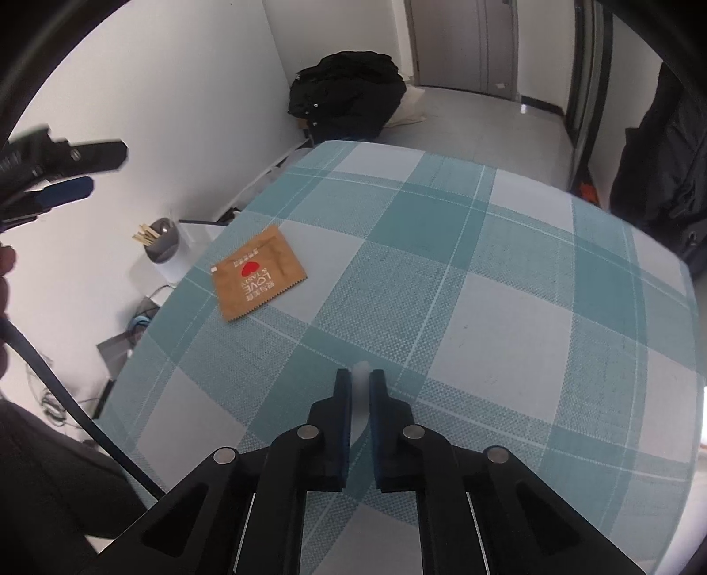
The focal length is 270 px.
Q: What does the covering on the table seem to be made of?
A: Woven cloth
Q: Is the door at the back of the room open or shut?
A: The door at the back looks shut.
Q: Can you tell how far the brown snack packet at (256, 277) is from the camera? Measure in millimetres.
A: 180 mm.
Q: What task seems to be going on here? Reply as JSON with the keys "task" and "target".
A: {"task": "picking up or moving a small item on a table with a gripper", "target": "brown packet with a red heart"}
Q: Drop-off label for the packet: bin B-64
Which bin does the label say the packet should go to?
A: The label says the packet should go to bin B-64.
